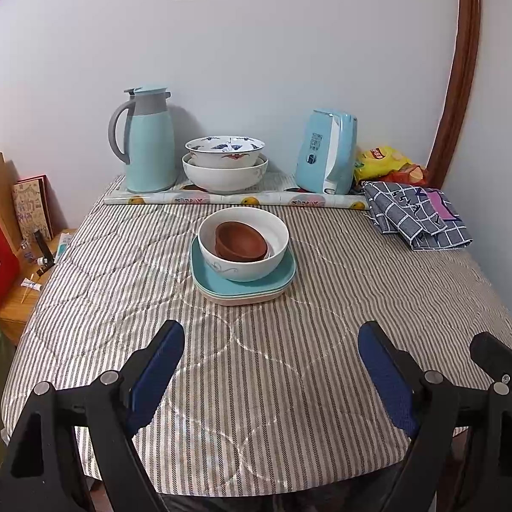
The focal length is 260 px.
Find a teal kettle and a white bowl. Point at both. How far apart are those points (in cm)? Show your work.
Teal kettle: at (148, 155), depth ≈ 49.2 cm
White bowl: at (271, 228), depth ≈ 37.6 cm
Offset across the image ≈ 31.9 cm
Depth offset = 49.2 − 37.6 = 11.6 cm
Distance = √(offset across the image² + depth offset²) = √(31.9² + 11.6²) = 33.9 cm
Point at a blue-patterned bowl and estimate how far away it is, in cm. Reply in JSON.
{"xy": [222, 145], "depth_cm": 61.6}
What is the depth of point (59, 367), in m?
0.223
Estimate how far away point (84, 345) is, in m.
0.256
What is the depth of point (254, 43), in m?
0.482
